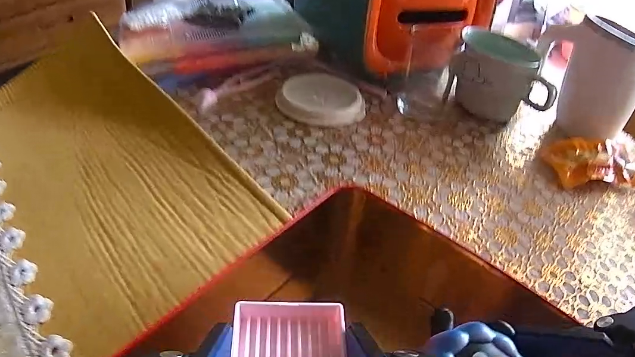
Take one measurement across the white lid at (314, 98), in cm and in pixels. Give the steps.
Physical size ≈ 8.3 cm
Endpoints: (274, 97), (364, 101)
Apparent size = √((364 - 274)² + (101 - 97)²) = 90 px
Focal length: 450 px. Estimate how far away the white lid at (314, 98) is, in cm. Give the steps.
Distance = focal length · physical size / apparent size = 450 · 8.3 / 90 = 41.5 cm
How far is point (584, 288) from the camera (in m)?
0.27
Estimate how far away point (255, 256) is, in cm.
20.0
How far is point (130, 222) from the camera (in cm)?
29.3
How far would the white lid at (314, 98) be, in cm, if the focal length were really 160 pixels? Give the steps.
Distance = focal length · physical size / apparent size = 160 · 8.3 / 90 = 14.8 cm
